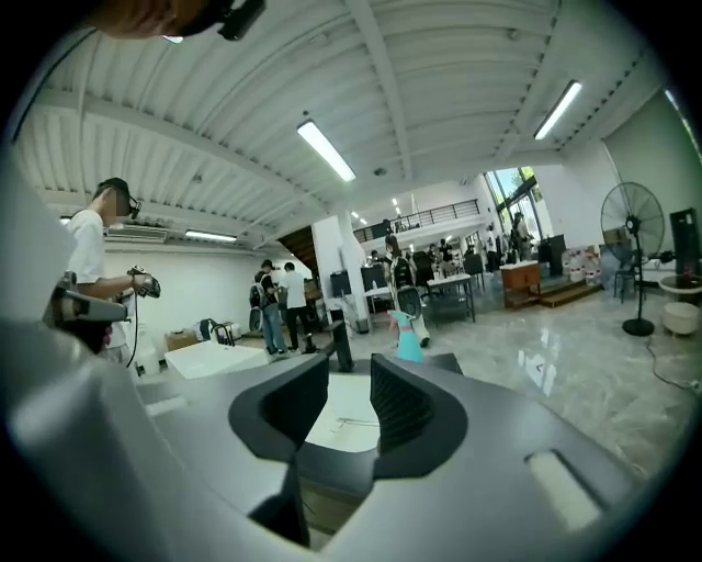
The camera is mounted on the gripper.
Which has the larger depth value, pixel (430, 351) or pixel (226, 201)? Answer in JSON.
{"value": "pixel (226, 201)"}
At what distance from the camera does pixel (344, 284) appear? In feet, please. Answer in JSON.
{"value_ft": 12.5}
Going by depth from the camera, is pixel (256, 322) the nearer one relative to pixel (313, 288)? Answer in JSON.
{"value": true}
